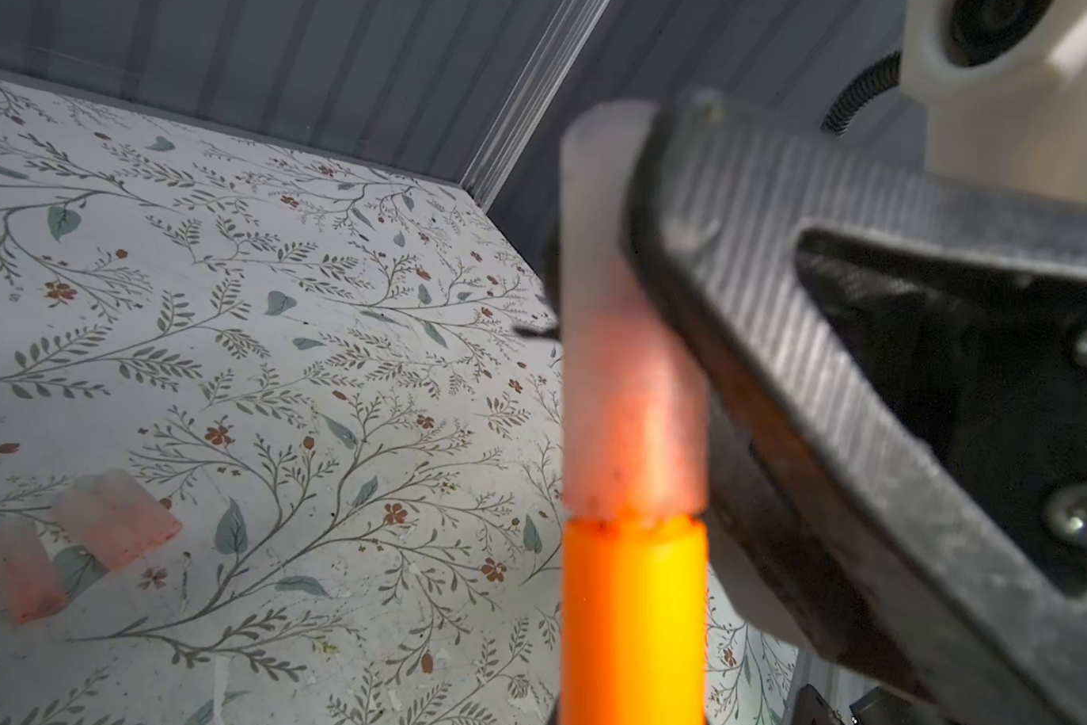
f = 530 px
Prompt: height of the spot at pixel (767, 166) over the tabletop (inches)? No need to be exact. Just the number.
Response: 11

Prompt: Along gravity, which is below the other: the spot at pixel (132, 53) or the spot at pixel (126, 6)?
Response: spot at pixel (132, 53)

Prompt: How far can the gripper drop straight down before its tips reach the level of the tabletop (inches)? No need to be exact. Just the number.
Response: 8

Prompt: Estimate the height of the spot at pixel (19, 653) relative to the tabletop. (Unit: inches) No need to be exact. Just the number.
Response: 0

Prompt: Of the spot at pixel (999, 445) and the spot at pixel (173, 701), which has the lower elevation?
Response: spot at pixel (173, 701)

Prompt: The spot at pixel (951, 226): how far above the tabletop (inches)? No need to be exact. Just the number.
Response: 12

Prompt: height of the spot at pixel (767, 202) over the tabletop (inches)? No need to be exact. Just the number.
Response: 11

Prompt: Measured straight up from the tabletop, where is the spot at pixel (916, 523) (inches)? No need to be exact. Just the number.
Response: 11

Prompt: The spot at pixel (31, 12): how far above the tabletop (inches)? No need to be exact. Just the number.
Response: 1

